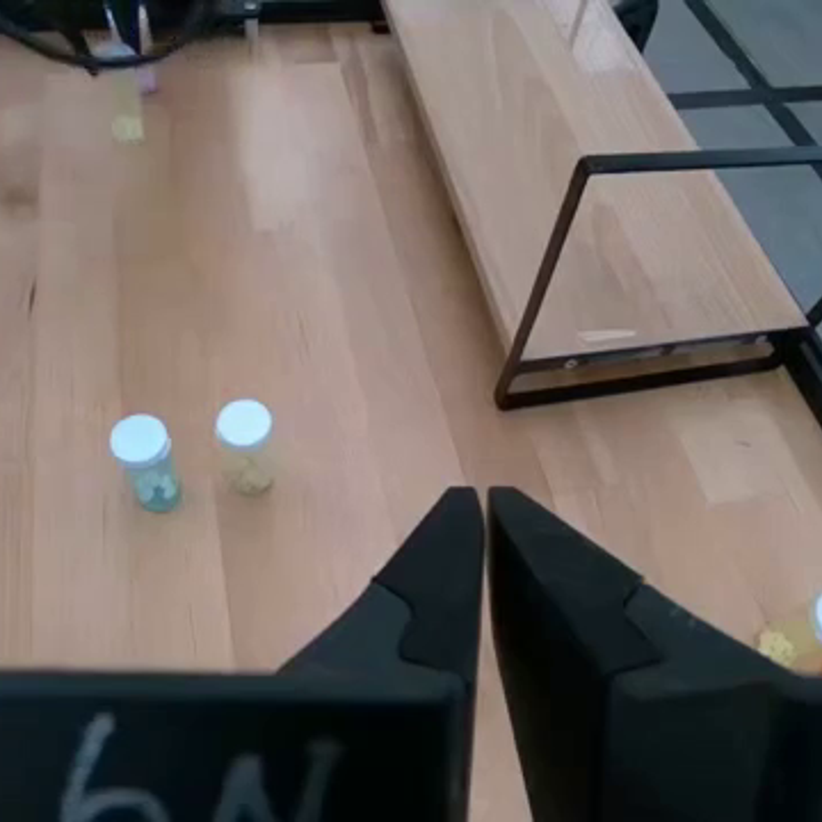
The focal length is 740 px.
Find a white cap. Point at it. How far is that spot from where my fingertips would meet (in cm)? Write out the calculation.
Where the fingertips would meet: at (476, 529), depth ≈ 10.9 cm
White cap: at (138, 434), depth ≈ 35.3 cm
Forward = object depth - fingertip depth = 35.3 - 10.9 = 24.4 cm
Right of the fingertips ≈ -13.8 cm
Down from the fingertips ≈ -0.3 cm
Total distance = √(forward² + right² + down²) = √(24.4² + (-13.8)² + (-0.3)²) = 28.0 cm
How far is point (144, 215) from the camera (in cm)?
51.3
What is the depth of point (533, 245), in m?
0.477
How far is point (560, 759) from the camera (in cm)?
7.2
